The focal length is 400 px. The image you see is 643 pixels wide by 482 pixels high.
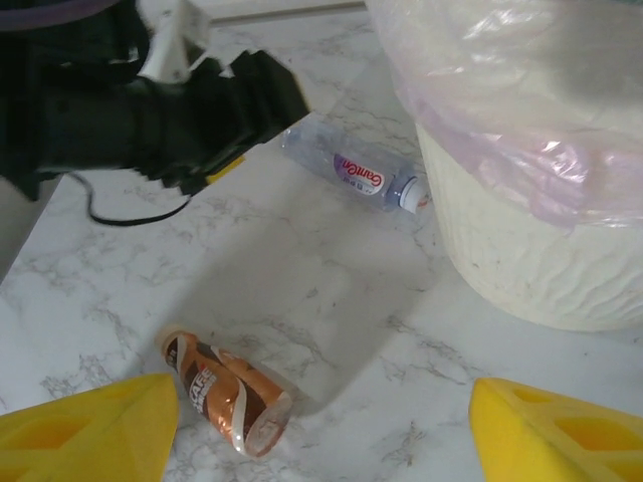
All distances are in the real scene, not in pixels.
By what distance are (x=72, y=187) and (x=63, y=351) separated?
0.261 metres

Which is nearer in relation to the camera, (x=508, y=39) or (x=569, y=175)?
(x=508, y=39)

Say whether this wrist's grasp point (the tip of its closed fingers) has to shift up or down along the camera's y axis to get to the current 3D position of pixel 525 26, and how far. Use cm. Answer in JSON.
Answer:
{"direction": "up", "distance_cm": 8.8}

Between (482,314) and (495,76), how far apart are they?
0.281m

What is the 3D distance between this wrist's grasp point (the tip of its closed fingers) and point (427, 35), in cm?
10.2

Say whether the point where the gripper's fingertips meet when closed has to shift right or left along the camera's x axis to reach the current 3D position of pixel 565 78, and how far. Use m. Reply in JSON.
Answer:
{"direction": "right", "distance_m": 0.060}

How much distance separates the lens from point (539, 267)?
223 mm

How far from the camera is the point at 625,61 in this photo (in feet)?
0.288

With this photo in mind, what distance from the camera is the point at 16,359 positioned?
1.593 feet

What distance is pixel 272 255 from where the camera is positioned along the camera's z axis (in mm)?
439

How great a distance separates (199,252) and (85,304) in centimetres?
16.4

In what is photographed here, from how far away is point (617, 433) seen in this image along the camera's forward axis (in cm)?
6.8

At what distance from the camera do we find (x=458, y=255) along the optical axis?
0.324m

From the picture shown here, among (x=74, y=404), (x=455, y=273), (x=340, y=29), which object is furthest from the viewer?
(x=340, y=29)

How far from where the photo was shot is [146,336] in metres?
0.444

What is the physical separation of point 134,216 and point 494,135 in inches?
19.87

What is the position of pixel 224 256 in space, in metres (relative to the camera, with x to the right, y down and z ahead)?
(-0.112, 0.014, 0.458)

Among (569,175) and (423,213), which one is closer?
(569,175)

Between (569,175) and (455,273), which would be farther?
(455,273)

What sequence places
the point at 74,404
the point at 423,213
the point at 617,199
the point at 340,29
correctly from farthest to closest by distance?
the point at 340,29, the point at 423,213, the point at 617,199, the point at 74,404

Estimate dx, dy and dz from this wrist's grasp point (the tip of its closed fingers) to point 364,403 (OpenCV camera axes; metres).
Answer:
(0.037, 0.104, 0.254)

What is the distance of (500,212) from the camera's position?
0.192 m

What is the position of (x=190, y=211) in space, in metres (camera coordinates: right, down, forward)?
(-0.167, -0.042, 0.505)

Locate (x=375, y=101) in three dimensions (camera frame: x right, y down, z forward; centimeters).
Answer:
(6.7, -17.7, 49.0)

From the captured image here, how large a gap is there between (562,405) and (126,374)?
1.494 feet

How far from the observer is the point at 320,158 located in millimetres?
427

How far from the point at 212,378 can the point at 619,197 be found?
31.2cm
